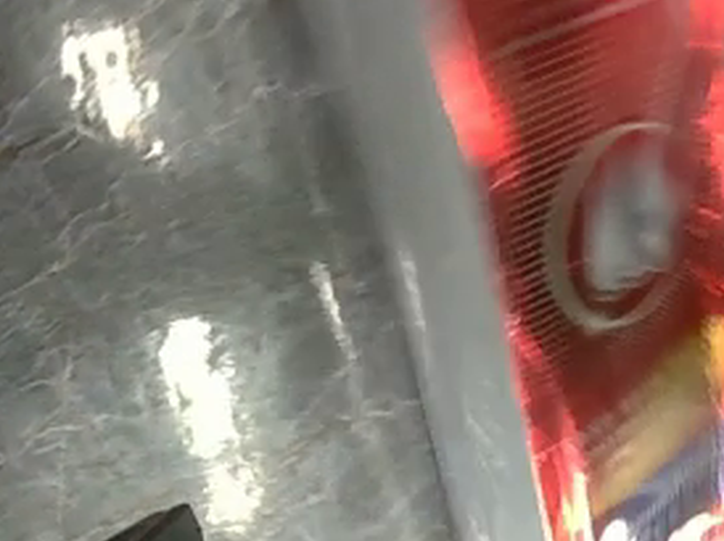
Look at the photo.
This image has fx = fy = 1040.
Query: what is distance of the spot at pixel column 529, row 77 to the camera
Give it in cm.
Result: 15.4 centimetres
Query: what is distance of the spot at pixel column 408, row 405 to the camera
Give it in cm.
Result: 21.0 centimetres
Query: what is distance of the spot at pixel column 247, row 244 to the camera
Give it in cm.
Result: 18.5 centimetres
